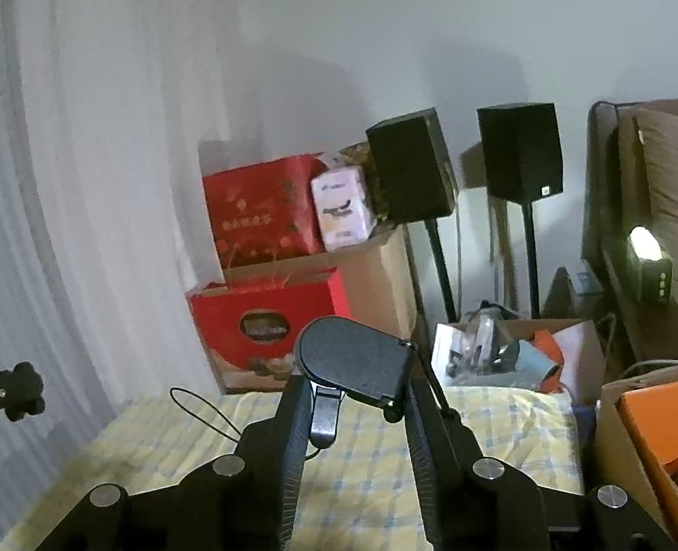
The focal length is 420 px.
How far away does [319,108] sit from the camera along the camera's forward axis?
45.14 inches

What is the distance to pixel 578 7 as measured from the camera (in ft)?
2.612

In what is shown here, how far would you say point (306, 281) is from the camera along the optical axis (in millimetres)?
789

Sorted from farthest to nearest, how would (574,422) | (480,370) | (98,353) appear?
(480,370)
(98,353)
(574,422)

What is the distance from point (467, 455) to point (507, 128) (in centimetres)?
88.1

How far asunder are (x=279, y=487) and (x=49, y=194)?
625 millimetres

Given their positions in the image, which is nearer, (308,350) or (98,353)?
(308,350)

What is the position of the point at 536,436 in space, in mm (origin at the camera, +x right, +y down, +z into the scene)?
(189, 155, 347)

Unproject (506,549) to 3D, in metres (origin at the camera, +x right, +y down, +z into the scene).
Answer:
(0.026, 0.042, 0.051)

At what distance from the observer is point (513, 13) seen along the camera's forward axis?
87.1cm

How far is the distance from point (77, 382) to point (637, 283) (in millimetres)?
937

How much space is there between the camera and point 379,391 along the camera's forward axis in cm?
11.8

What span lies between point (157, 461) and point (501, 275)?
1.006 metres

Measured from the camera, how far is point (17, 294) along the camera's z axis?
0.516 meters

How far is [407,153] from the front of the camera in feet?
2.673

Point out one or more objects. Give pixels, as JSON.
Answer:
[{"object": "open cardboard box", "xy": [638, 413]}]

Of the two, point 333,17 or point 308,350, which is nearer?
point 308,350

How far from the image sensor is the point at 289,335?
2.695 ft
